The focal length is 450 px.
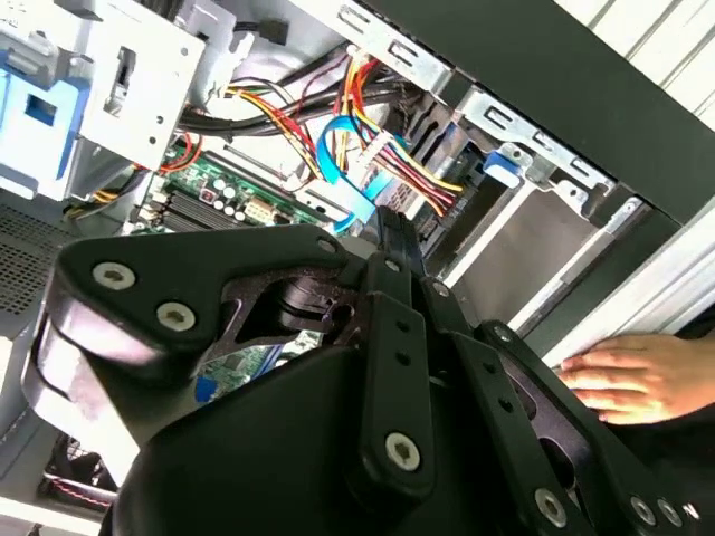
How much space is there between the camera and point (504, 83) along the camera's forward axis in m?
0.170

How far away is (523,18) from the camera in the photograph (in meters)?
0.158

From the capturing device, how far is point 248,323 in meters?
0.107

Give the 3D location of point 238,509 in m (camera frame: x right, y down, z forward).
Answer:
(-0.014, 0.030, 0.055)

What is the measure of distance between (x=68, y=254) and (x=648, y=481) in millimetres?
118

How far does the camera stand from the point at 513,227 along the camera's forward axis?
32.0 centimetres

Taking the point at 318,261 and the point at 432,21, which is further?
the point at 432,21

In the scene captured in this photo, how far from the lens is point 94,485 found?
0.340 m

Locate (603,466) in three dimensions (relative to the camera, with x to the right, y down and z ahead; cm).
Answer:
(5.0, 4.1, 8.9)

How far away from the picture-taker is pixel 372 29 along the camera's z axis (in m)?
0.164

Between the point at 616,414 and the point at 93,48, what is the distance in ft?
1.668

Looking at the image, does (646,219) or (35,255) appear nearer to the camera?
(646,219)

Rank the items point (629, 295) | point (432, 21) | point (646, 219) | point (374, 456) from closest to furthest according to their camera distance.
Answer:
point (374, 456), point (432, 21), point (646, 219), point (629, 295)

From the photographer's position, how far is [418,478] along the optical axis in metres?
0.062

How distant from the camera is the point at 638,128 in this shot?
7.05 inches

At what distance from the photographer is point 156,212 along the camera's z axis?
13.71 inches

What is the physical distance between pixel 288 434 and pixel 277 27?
307 mm

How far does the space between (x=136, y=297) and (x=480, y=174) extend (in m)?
0.174

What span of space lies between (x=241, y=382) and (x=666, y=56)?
0.470m

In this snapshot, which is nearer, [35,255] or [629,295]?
[35,255]

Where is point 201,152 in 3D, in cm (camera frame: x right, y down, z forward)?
(-12.0, -8.9, 34.5)

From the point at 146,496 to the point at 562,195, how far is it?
21.6 centimetres

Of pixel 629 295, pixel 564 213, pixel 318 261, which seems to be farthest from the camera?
pixel 629 295
